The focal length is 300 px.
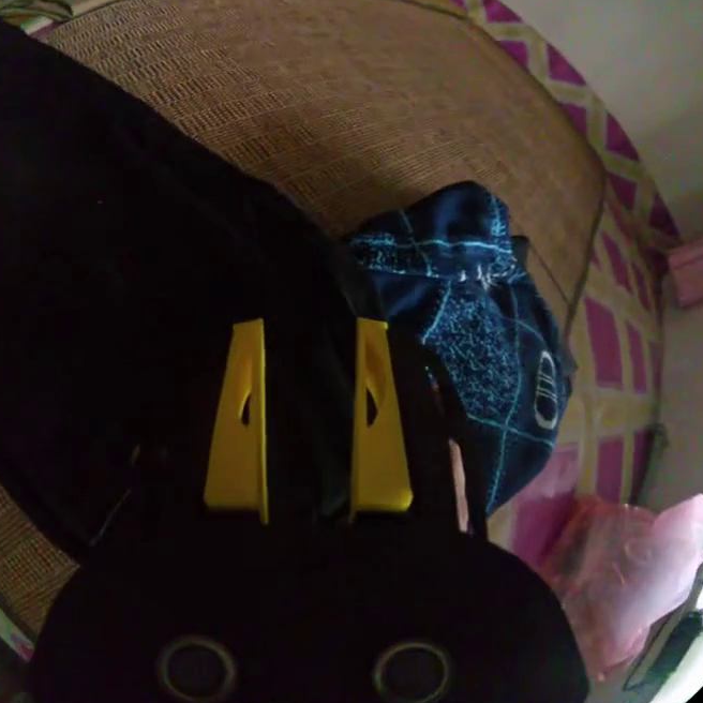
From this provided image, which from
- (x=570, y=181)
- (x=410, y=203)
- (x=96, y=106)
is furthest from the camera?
(x=570, y=181)

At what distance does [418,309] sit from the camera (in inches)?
11.81

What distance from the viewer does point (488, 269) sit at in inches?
14.68

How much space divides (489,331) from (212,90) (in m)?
0.515

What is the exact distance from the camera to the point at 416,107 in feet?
1.632

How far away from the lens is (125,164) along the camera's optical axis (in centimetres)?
21.9

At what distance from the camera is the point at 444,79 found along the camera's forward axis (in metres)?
0.588

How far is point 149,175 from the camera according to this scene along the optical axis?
22.8 cm

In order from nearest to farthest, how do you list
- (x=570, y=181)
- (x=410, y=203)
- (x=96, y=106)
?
1. (x=96, y=106)
2. (x=410, y=203)
3. (x=570, y=181)

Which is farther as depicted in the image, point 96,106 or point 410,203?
point 410,203

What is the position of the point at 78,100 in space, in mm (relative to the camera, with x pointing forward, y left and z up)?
(190, 334, 311)

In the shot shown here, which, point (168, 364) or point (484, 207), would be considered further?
point (484, 207)

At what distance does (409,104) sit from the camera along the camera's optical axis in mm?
491

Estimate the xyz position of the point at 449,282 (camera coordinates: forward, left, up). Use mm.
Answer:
(313, -106, 72)

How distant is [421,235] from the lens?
0.315m

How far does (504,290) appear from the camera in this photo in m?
0.403

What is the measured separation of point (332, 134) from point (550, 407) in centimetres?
50.1

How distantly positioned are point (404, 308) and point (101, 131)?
396 millimetres

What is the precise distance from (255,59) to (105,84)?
271mm

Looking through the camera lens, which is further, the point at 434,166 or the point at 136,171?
the point at 434,166

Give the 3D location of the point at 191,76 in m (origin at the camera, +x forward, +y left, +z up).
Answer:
(0.304, 0.237, 0.426)

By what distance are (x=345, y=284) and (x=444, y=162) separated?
0.419 meters

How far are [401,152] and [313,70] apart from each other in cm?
23.6
